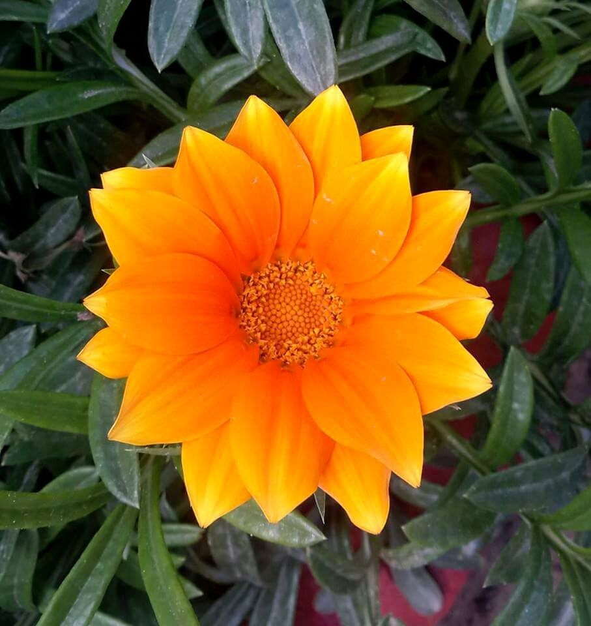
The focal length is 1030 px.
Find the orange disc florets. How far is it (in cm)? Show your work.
Position in the image: (290, 312)
Endpoints: (267, 266), (313, 356)
Size in the image = √((313 − 267)² + (356 − 266)²) = 101 px
Actual size ≈ 2.1 cm
Distance from the camera = focal length × actual size / size in the image = 1030 × 2.1 / 101 = 21.4 cm
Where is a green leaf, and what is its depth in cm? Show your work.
Position in the image: (107, 450)
Endpoints: (96, 373), (129, 505)
Size in the image = √((129 − 96)² + (505 − 373)²) = 136 px
Actual size ≈ 2.6 cm
Distance from the camera = focal length × actual size / size in the image = 1030 × 2.6 / 136 = 19.7 cm
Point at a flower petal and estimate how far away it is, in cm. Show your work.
Position in the image: (277, 440)
Endpoints: (264, 364), (287, 513)
Size in the image = √((287 − 264)² + (513 − 364)²) = 151 px
Actual size ≈ 2.7 cm
Distance from the camera = focal length × actual size / size in the image = 1030 × 2.7 / 151 = 18.4 cm
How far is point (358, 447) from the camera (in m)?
0.181
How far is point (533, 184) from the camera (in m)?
0.266
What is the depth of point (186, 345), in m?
0.185
